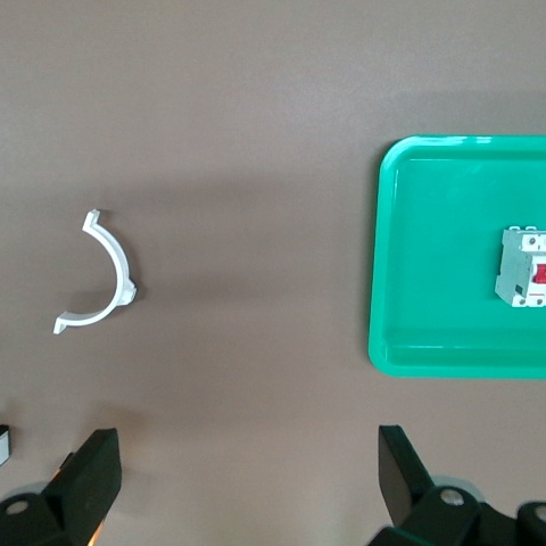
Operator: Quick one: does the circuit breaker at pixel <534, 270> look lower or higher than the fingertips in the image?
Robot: higher
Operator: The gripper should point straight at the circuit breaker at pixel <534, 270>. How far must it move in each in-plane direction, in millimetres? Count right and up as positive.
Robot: [+260, +34]
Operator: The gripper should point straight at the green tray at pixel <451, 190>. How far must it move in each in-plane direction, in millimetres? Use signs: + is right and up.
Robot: [+198, +113]
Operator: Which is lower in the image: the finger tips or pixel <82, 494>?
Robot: pixel <82, 494>
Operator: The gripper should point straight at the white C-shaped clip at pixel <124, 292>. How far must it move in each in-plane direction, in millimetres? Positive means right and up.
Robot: [-157, +1]
